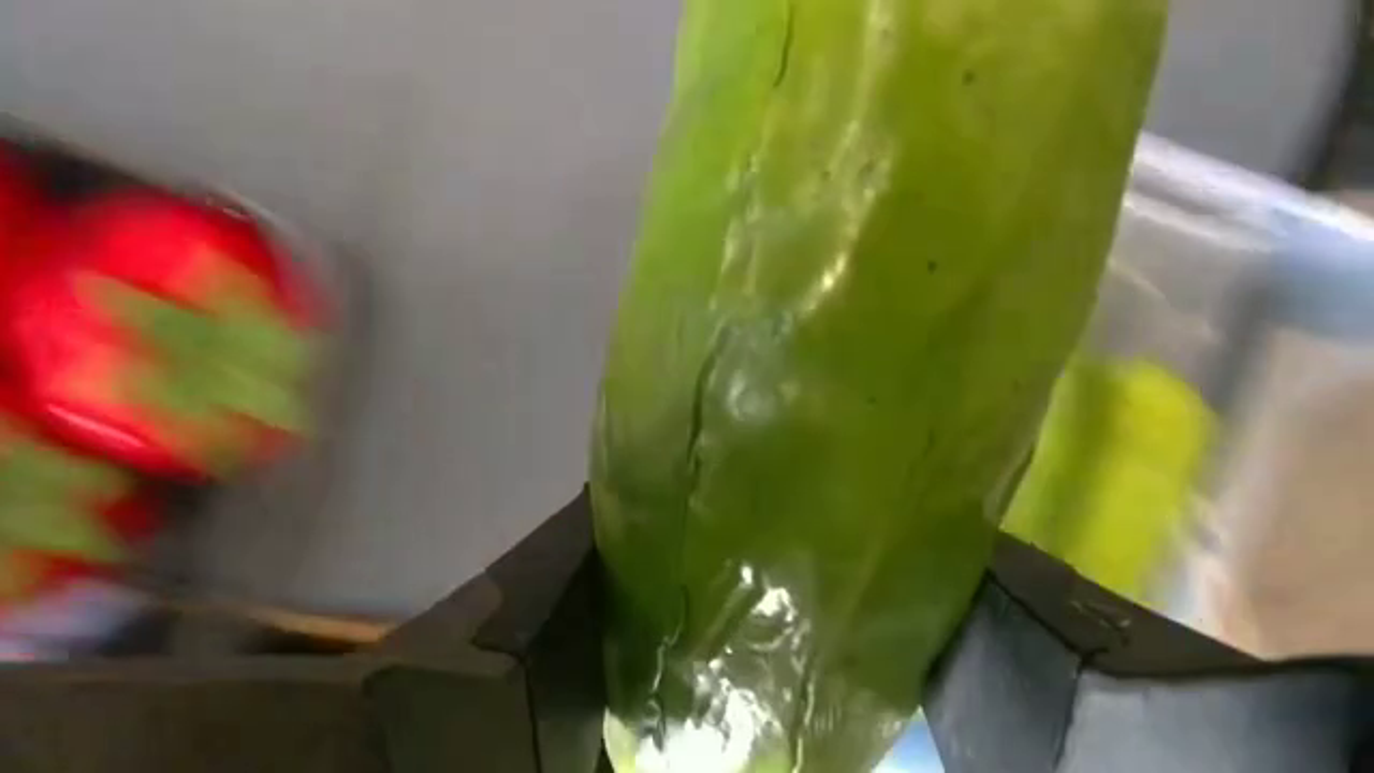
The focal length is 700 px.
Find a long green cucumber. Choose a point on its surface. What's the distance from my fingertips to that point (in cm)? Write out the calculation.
Where the fingertips would meet: at (757, 515), depth ≈ 11.0 cm
Long green cucumber: at (859, 366), depth ≈ 6.1 cm
Forward = object depth - fingertip depth = 6.1 - 11.0 = -4.9 cm
Right of the fingertips ≈ 0.5 cm
Down from the fingertips ≈ -2.2 cm
Distance = sqrt(forward^2 + right^2 + down^2) = sqrt((-4.9)^2 + 0.5^2 + (-2.2)^2) = 5.4 cm
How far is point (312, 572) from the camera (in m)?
0.25
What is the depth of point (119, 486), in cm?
17.6
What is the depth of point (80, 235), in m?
0.16
